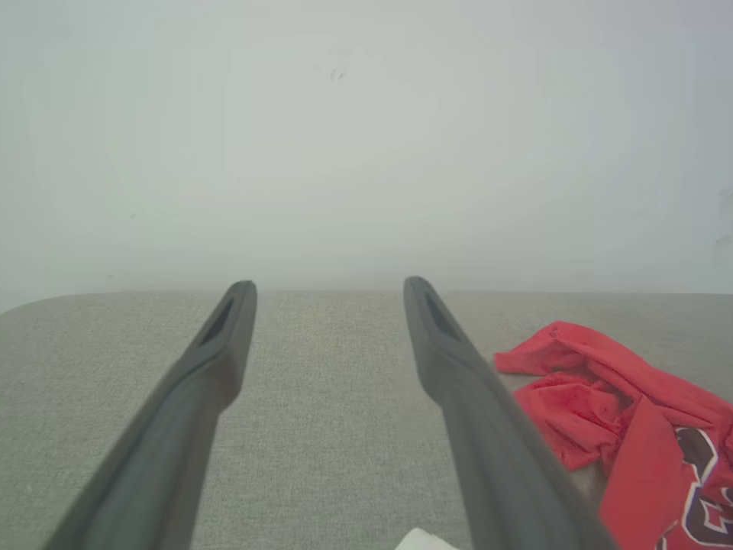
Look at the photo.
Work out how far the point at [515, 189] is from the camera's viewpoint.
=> 0.625 meters
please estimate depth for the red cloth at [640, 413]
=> 0.261 meters
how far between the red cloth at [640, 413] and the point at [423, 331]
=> 0.259 meters
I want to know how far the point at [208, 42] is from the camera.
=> 0.478 meters
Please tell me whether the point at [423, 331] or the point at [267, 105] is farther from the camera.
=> the point at [267, 105]
